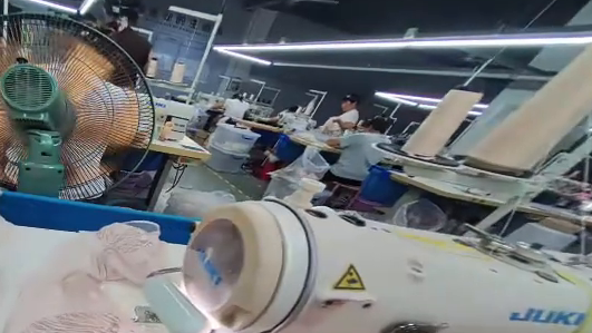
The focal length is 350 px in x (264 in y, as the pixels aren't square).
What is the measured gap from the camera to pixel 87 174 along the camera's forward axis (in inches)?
31.27

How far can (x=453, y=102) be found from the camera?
0.648 meters

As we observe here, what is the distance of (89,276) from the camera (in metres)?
0.351

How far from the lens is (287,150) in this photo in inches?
191.06

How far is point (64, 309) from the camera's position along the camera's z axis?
29.1 cm

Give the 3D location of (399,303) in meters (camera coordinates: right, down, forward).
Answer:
(0.062, 0.105, 0.229)

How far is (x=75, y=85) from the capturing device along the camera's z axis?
0.786 metres

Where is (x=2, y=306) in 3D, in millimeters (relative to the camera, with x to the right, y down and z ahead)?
(-278, 172, 252)

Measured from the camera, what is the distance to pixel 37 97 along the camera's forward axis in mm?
564

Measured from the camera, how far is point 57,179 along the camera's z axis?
62.8 cm

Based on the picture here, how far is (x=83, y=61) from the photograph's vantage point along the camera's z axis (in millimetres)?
818

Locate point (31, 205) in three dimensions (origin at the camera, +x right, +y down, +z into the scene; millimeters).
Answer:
(-478, 62, 571)

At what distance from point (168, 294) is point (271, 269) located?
87 millimetres
